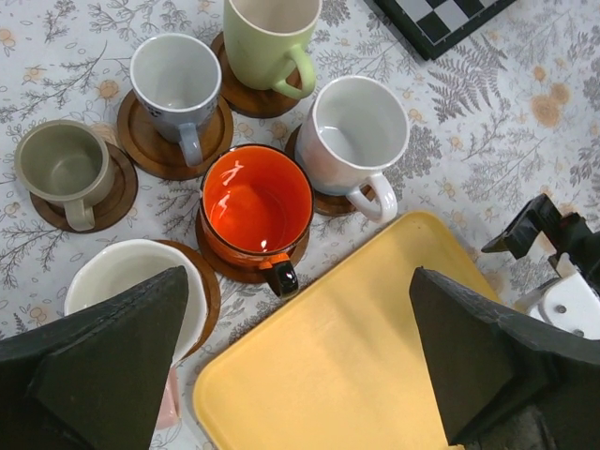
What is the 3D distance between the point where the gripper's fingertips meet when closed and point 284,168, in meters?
0.20

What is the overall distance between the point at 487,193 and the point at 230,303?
32.0 centimetres

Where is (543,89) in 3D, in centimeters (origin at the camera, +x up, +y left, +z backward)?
(18.1, -32.5, -53.1)

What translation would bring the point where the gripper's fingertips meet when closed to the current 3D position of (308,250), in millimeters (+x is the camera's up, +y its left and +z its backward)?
(-6, -9, -256)

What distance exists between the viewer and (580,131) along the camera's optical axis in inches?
20.79

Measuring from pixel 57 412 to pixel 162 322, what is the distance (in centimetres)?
5.2

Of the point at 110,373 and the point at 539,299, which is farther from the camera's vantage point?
the point at 539,299

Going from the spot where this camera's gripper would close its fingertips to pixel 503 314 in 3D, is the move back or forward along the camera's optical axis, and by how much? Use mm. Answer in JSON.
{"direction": "back", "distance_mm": 52}

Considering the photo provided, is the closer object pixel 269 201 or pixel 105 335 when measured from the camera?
pixel 105 335

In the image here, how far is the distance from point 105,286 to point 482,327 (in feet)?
0.79

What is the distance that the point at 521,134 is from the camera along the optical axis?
19.79 inches

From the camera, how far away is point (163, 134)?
14.27 inches

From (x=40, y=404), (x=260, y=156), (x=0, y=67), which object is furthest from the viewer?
(x=0, y=67)

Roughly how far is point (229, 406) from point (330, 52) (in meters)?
0.39

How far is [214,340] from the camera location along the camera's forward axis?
1.195 ft

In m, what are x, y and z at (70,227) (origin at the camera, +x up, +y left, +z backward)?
(-0.002, 0.201, -0.353)

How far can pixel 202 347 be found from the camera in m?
0.36

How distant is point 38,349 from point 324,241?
0.35 m

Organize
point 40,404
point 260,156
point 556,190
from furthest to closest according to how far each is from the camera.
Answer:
point 556,190, point 260,156, point 40,404

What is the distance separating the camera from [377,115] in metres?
0.38

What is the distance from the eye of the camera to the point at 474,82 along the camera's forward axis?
0.51m

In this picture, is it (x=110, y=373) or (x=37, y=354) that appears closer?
(x=37, y=354)

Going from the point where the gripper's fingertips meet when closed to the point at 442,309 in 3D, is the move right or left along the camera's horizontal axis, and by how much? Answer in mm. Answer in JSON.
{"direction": "right", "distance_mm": 42}

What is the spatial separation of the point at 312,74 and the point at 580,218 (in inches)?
10.44

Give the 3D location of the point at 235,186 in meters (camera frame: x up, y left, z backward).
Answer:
(0.037, 0.060, -0.381)

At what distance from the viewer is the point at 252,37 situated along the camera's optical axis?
33.3cm

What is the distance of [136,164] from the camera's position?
0.38m
